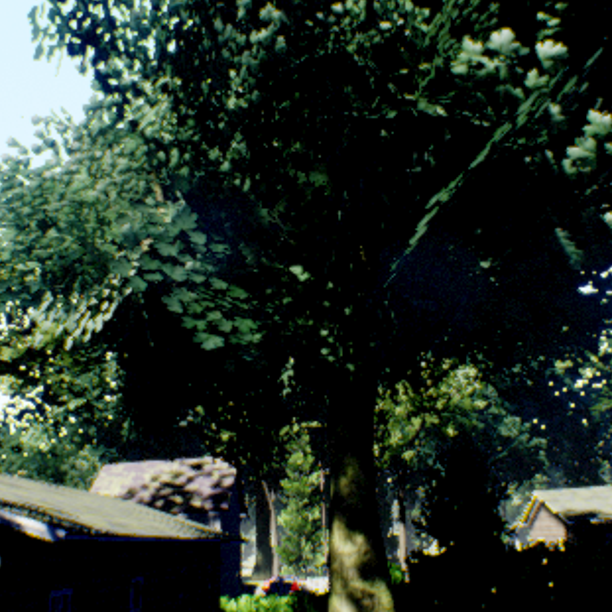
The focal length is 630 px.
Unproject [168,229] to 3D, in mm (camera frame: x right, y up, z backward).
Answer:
(-3797, 2209, -17413)

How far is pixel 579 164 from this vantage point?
34.6ft

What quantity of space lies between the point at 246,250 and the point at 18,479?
10.4m

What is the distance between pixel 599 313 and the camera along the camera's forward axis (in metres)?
12.2

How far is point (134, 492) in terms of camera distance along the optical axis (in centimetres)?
5091

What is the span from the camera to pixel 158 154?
14395 mm

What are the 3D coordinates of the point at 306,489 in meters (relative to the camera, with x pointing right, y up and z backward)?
(0.09, -22.76, -82.00)

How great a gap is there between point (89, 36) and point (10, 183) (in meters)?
8.57

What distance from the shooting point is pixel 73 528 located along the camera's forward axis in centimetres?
1077

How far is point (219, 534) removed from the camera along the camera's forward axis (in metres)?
25.5

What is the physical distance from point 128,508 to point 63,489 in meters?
2.36

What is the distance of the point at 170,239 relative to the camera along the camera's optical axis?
16.9 metres

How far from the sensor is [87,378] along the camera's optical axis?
268 feet

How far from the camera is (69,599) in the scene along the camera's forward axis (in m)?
13.3

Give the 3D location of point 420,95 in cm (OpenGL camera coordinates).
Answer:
(214, 399, -1147)

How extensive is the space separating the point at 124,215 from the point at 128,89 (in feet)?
12.2
